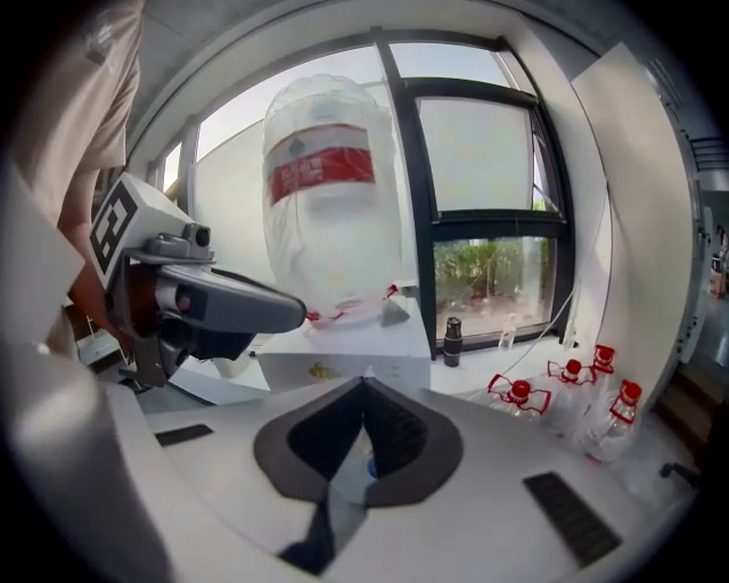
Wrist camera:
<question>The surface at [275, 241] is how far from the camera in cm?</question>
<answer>25.1 cm</answer>
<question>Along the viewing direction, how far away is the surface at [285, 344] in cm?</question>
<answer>27.3 cm</answer>
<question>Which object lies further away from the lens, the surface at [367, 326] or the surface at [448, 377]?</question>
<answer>The surface at [448, 377]</answer>
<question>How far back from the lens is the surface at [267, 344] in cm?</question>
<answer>28.6 cm</answer>
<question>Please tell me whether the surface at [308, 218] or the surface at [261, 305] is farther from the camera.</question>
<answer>The surface at [308, 218]</answer>
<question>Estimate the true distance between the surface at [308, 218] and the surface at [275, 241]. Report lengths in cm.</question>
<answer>7.5 cm</answer>
